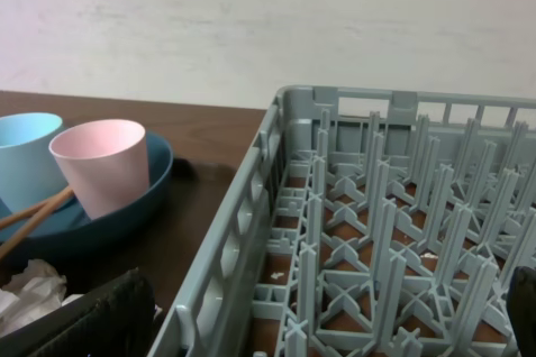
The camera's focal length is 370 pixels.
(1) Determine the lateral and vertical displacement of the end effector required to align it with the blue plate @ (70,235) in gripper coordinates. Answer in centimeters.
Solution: Left 19.8 cm, then down 9.6 cm.
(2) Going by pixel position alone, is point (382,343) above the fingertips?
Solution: No.
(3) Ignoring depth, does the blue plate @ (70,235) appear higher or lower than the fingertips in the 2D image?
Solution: Higher.
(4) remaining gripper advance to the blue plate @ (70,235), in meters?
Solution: 0.161 m.
